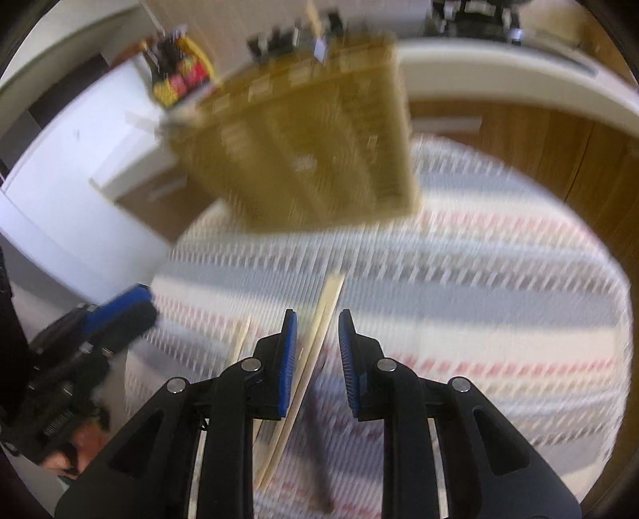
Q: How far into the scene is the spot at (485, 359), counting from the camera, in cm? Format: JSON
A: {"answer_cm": 13.8}
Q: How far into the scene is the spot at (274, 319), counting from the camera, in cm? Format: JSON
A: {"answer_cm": 21.9}
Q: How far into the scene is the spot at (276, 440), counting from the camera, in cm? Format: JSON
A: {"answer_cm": 15.9}
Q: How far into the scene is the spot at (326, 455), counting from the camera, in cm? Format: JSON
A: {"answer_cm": 14.5}
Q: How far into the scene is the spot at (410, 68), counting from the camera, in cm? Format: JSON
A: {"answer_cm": 18.6}
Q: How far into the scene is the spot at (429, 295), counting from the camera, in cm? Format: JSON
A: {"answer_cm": 17.8}
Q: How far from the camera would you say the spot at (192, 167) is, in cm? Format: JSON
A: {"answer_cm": 18.7}
